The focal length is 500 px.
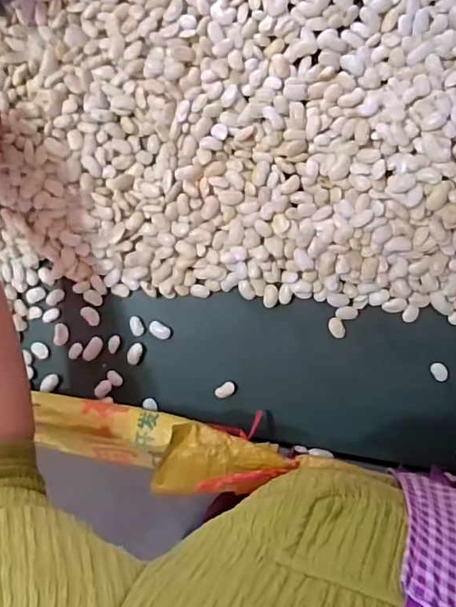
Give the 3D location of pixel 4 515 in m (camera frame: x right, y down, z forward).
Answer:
(-0.122, 0.116, 0.298)

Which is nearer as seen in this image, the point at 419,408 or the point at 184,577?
the point at 184,577

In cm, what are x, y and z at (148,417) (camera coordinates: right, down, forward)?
(-6.6, 9.5, 44.2)

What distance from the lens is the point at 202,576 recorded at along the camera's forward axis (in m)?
0.239

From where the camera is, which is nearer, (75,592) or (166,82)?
(75,592)

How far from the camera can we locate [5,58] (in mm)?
469

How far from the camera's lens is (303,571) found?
0.236 m

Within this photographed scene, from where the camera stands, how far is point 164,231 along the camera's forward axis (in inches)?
17.63

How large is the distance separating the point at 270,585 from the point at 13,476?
209mm

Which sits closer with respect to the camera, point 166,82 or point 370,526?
point 370,526

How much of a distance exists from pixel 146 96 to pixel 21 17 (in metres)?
0.145

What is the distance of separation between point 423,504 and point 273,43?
36.9 cm

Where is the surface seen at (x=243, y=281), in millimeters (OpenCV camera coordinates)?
(15, -21, 442)

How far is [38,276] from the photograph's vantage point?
0.494m

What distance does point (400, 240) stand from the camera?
391mm

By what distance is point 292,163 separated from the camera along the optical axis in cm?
42.0

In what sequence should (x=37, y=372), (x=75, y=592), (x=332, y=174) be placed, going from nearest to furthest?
(x=75, y=592) < (x=332, y=174) < (x=37, y=372)

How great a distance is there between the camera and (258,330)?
0.449 meters

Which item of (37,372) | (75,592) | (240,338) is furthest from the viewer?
(37,372)

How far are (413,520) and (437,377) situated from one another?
0.184 metres

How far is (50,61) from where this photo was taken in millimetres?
453

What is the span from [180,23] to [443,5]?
220mm

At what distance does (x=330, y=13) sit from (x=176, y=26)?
133 millimetres
